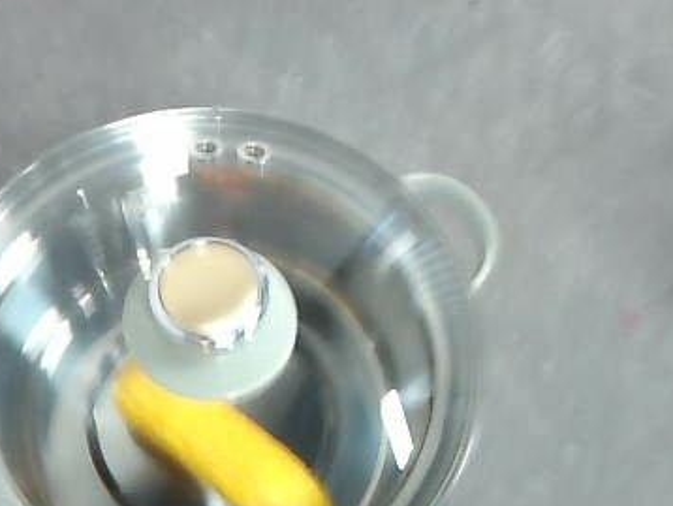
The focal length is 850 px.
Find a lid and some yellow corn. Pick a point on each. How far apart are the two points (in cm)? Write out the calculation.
Lid: pixel (36, 300), depth ≈ 40.6 cm
Yellow corn: pixel (215, 448), depth ≈ 41.2 cm
Difference in the image plane ≈ 11.1 cm
Depth difference = 41.2 - 40.6 = 0.6 cm
Distance = sqrt(difference in the image plane^2 + depth difference^2) = sqrt(11.1^2 + 0.6^2) = 11.1 cm
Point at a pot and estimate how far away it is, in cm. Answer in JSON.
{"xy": [17, 431], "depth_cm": 39.4}
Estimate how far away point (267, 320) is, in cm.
33.5
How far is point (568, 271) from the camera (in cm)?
55.4
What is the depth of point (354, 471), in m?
0.449
